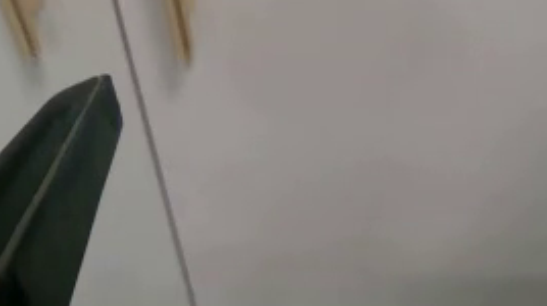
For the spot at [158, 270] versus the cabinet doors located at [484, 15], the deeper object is the spot at [158, 270].
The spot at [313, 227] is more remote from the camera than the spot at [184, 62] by 10 cm.
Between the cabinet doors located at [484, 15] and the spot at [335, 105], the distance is 9 cm.
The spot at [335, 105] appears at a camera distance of 36 cm.
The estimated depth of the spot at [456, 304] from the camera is 51 cm.
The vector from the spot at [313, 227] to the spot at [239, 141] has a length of 9 cm.
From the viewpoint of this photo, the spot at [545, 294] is 49 cm away.
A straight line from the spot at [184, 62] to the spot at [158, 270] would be 21 cm long.
